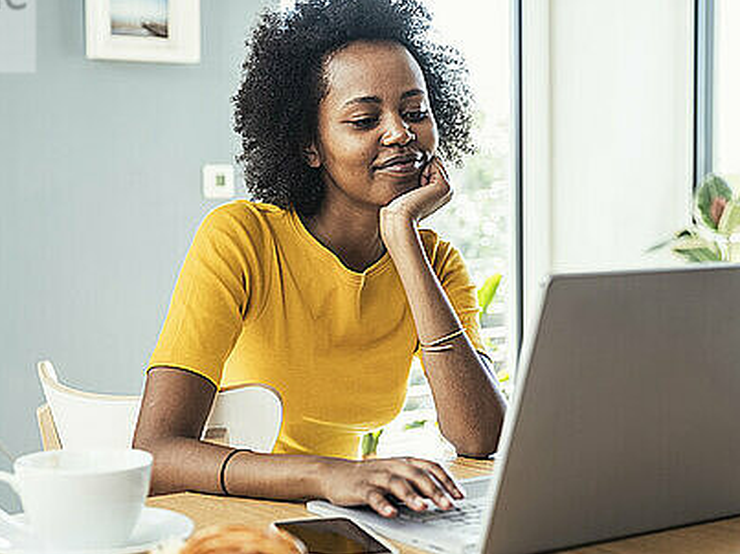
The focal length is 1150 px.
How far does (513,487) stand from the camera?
859mm

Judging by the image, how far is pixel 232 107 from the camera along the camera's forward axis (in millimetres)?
3038

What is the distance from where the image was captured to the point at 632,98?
3411 mm

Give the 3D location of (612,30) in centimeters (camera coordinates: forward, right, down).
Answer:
(343, 71, -72)

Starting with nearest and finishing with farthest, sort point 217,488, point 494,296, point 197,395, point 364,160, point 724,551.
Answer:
point 724,551
point 217,488
point 197,395
point 364,160
point 494,296

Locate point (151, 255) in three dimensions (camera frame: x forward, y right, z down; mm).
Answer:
(2957, -565, -55)

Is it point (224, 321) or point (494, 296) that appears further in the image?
point (494, 296)

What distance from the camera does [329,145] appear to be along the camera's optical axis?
1727 mm

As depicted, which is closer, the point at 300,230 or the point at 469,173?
the point at 300,230

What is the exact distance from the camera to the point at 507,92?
370cm

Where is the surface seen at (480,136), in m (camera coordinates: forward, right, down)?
(3.69, 0.35, -0.45)

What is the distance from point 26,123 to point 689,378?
2201 mm

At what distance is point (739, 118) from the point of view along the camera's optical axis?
3302 mm

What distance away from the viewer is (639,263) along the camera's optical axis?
11.2 ft

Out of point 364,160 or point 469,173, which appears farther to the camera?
point 469,173

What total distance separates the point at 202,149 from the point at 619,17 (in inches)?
51.2

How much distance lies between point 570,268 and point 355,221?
191 cm

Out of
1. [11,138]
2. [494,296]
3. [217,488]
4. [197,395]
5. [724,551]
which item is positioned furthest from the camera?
[494,296]

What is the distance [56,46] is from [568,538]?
2238 millimetres

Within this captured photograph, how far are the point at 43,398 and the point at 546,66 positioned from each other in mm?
1856

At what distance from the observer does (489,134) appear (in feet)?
12.1

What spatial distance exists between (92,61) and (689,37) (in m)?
1.72

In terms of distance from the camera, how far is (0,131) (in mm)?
2754
